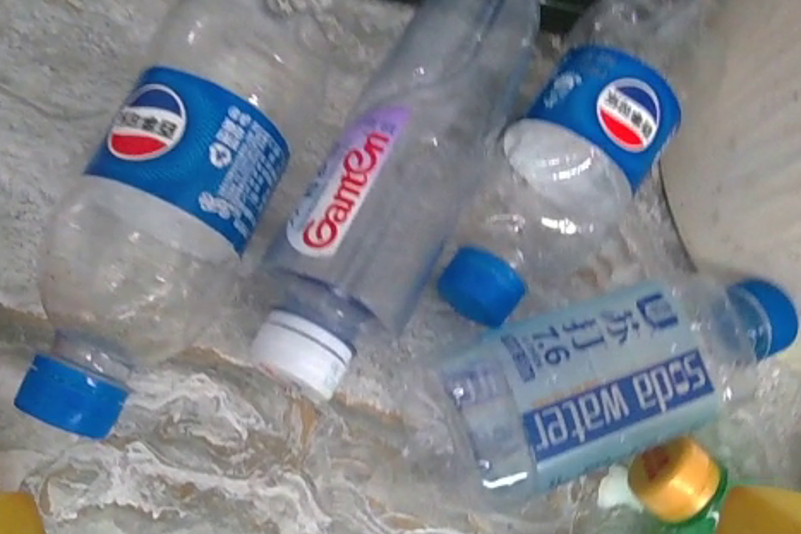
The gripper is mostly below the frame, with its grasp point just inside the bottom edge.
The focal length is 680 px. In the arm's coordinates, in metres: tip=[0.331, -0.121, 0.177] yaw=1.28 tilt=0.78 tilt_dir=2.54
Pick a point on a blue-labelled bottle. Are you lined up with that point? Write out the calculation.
Blue-labelled bottle: at (153, 232)
Where the gripper would land if lowered straight down: (249, 498)
Gap right in the image ≈ -0.037 m
Gap up in the image ≈ 0.076 m
Image right, in the arm's axes = (cos(yaw), sin(yaw)) = (cos(1.28), sin(1.28)) = (0.287, 0.958)
Image up, in the arm's axes = (-sin(yaw), cos(yaw)) = (-0.958, 0.287)
Move = gap right × image right + gap up × image up = -0.037 × (0.287, 0.958) + 0.076 × (-0.958, 0.287) = (-0.083, -0.014) m
Target = tip + move = (0.331, -0.121) + (-0.083, -0.014) = (0.248, -0.135) m
Length of the move = √((-0.083)² + (-0.014)²) = 0.084 m
Lined up (within 0.02 m)? 0.084 ≥ 0.02, so no
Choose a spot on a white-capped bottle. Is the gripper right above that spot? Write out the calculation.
White-capped bottle: at (385, 189)
Where the gripper would land if lowered straight down: (249, 498)
Gap right in the image ≈ 0.033 m
Gap up in the image ≈ 0.099 m
Image right, in the arm's axes = (cos(yaw), sin(yaw)) = (cos(1.28), sin(1.28)) = (0.287, 0.958)
Image up, in the arm's axes = (-sin(yaw), cos(yaw)) = (-0.958, 0.287)
Move = gap right × image right + gap up × image up = 0.033 × (0.287, 0.958) + 0.099 × (-0.958, 0.287) = (-0.085, 0.060) m
Target = tip + move = (0.331, -0.121) + (-0.085, 0.060) = (0.246, -0.061) m
Length of the move = √((-0.085)² + 0.060²) = 0.104 m
Lined up (within 0.02 m)? 0.104 ≥ 0.02, so no
